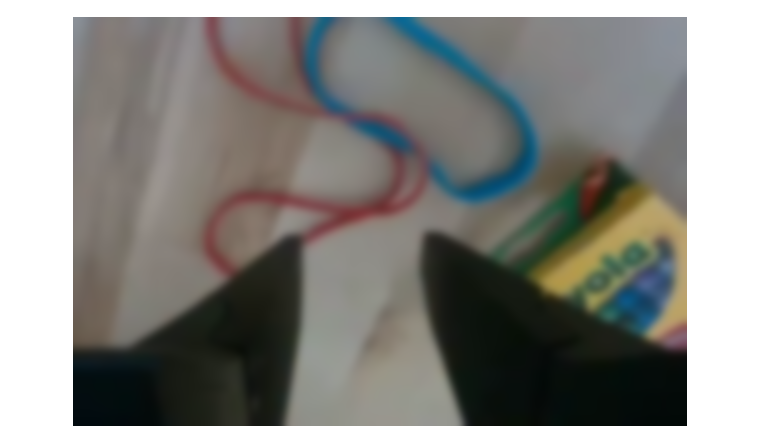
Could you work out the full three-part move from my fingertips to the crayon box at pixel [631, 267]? 8 cm right, 1 cm down and 2 cm forward
